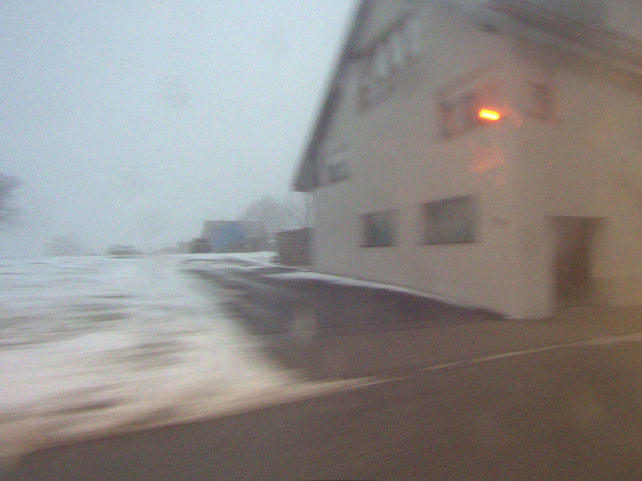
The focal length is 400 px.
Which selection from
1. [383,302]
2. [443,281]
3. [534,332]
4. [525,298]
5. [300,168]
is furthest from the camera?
[300,168]

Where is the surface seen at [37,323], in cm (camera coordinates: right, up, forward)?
(-399, -112, 580)

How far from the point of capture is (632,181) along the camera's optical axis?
10035 mm

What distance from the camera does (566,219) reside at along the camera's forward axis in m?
9.32

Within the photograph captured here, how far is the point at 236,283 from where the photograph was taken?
45.1 ft

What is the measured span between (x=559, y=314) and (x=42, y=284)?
12.9 metres

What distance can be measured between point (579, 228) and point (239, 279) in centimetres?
1109

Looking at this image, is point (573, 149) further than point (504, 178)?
Yes

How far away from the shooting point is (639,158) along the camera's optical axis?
1023 centimetres

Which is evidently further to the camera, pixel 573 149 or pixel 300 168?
pixel 300 168

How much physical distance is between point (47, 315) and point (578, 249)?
11314mm

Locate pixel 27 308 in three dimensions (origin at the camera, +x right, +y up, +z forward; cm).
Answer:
(-474, -105, 667)

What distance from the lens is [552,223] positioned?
9.19 m

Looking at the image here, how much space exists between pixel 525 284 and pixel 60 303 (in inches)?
352

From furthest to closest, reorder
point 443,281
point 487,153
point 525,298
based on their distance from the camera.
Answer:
point 443,281 > point 487,153 > point 525,298

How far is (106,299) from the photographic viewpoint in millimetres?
8074

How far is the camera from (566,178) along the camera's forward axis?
28.6ft

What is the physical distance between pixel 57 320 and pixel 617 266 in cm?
1193

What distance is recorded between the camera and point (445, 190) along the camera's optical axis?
1000 centimetres

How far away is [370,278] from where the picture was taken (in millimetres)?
13332

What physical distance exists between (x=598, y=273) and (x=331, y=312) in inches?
273

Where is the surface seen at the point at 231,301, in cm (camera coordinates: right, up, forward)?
(-215, -142, 968)

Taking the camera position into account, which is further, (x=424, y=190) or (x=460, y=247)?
(x=424, y=190)
